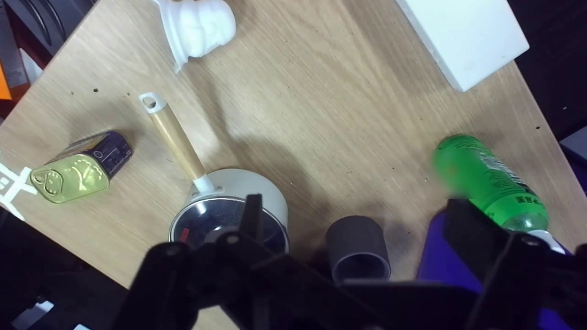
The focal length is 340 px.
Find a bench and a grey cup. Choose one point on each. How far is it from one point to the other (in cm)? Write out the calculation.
Bench: at (312, 101), depth ≈ 45.1 cm
Grey cup: at (357, 240), depth ≈ 49.3 cm
Difference in the image plane ≈ 20.9 cm
Depth difference = 49.3 - 45.1 = 4.2 cm
Straight-line distance = sqrt(difference in the image plane^2 + depth difference^2) = sqrt(20.9^2 + 4.2^2) = 21.3 cm
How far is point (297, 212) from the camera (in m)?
0.545
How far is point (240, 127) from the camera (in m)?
0.473
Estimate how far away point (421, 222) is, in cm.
54.9
